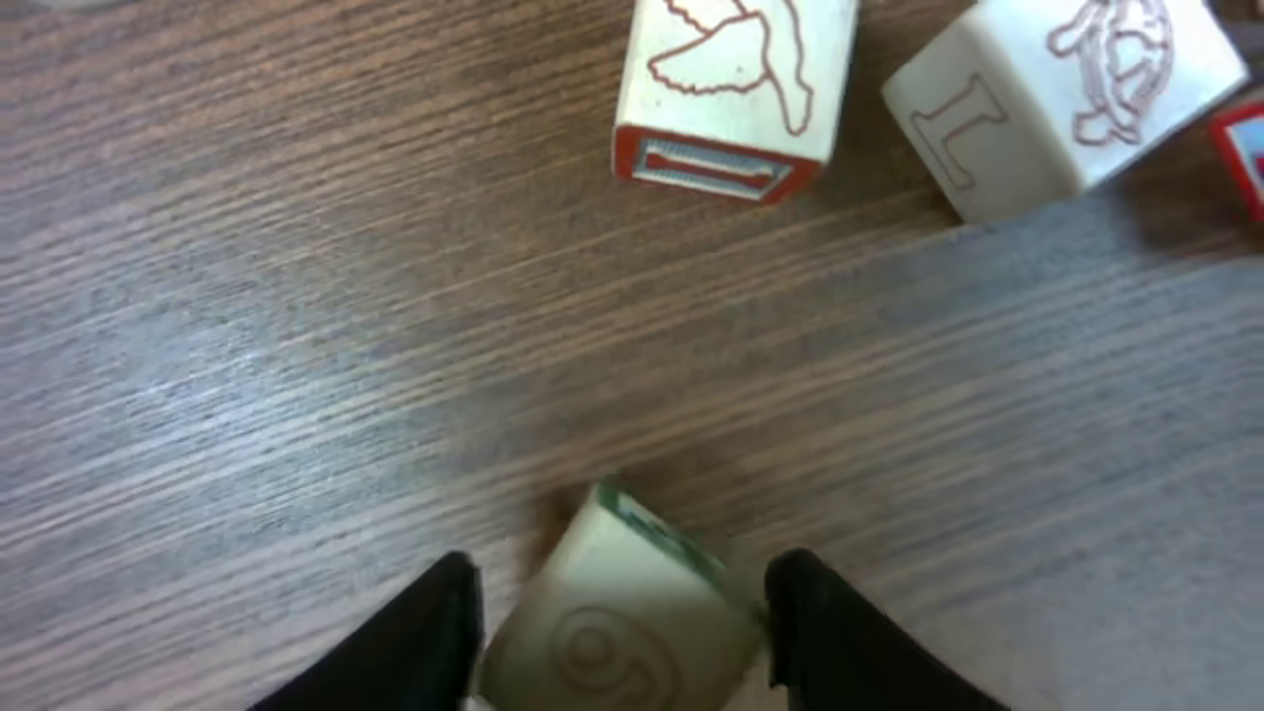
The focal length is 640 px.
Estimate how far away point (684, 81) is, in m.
0.084
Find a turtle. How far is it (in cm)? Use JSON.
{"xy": [1059, 99], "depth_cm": 8.6}
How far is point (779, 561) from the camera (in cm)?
10.3
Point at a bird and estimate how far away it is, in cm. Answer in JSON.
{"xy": [731, 81], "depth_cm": 8.4}
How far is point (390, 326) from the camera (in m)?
0.114
